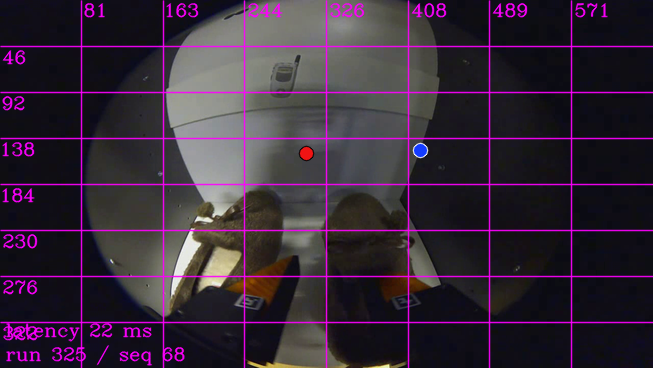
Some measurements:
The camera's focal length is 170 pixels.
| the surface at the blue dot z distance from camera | 19.1 centimeters |
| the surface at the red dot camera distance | 18.9 centimeters |
